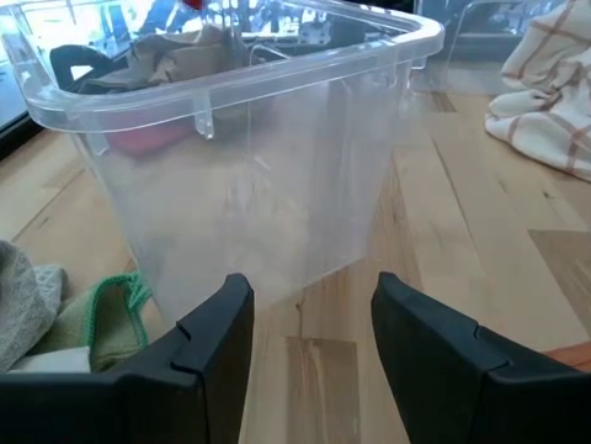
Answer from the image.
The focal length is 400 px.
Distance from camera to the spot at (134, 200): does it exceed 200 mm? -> no
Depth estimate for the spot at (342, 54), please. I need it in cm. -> 16
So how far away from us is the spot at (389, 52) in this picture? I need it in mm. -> 172
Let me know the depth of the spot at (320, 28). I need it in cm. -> 26
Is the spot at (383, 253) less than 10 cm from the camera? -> no
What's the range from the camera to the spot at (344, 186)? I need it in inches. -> 9
